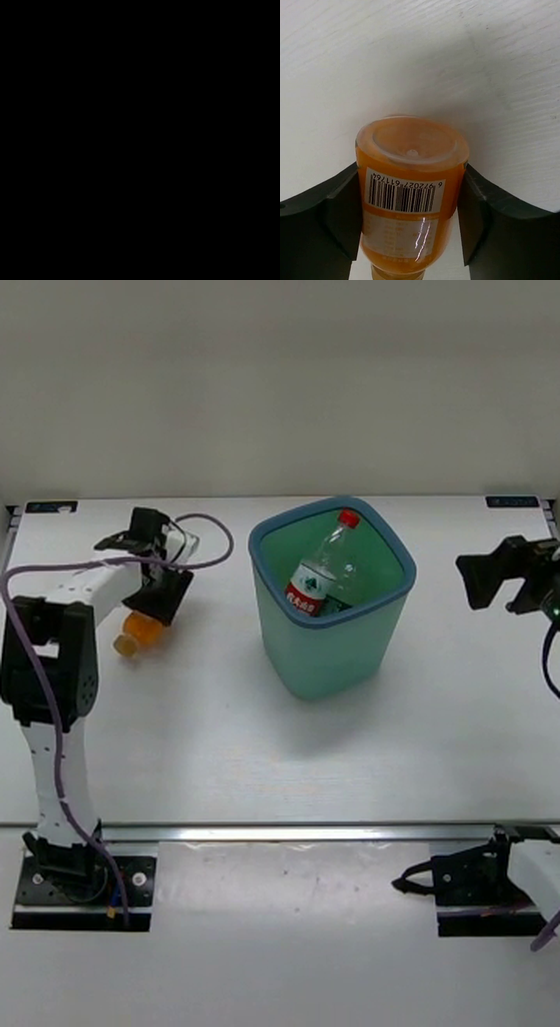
Q: Could you estimate how far the squat orange bottle seen at (410, 196) is from the fingertips of the gripper? Use a full sentence.
A: The separation between the fingertips and the squat orange bottle seen at (410, 196) measures 49 mm.
